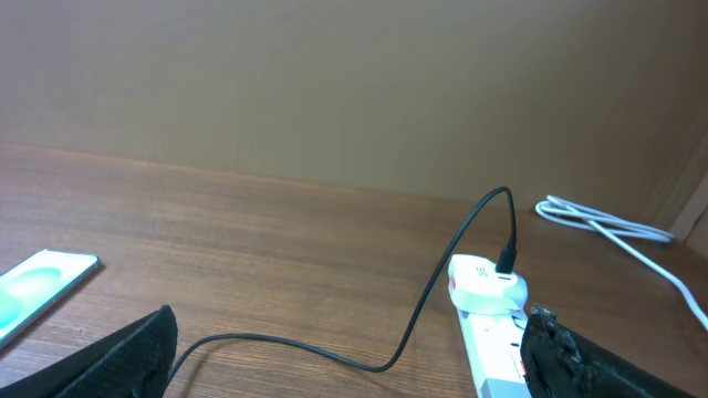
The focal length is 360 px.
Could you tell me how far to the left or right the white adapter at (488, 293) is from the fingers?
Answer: Seen from the wrist camera, the white adapter at (488, 293) is offset from the fingertips by 12.7 cm right.
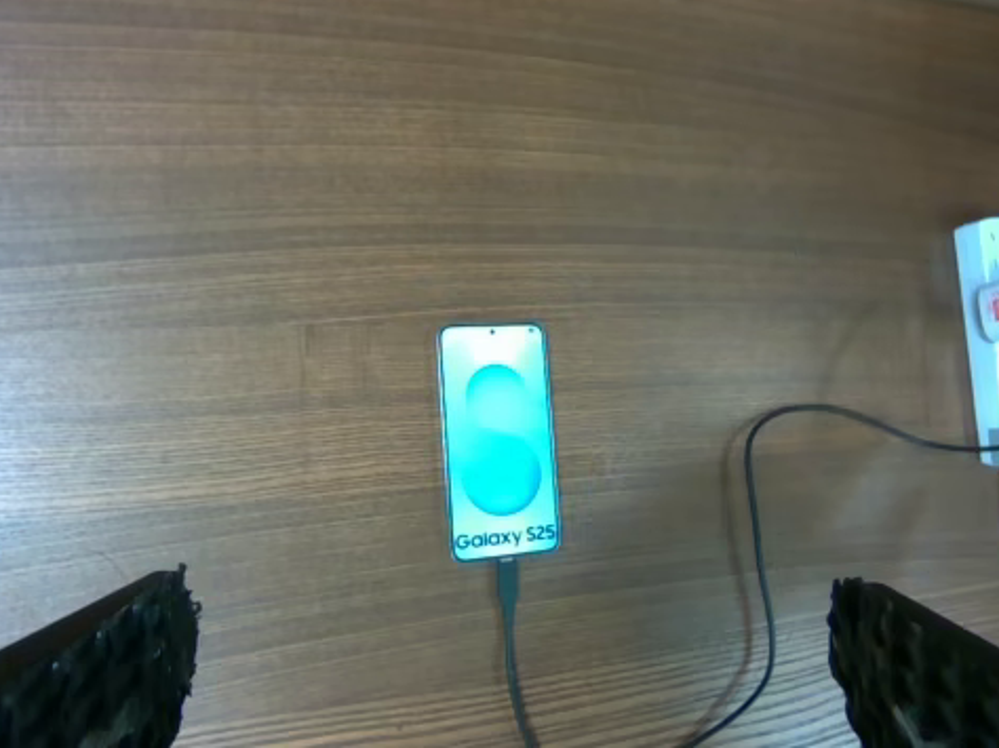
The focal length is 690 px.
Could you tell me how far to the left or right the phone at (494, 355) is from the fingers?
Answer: Seen from the wrist camera, the phone at (494, 355) is offset from the fingertips by 2.0 cm left.
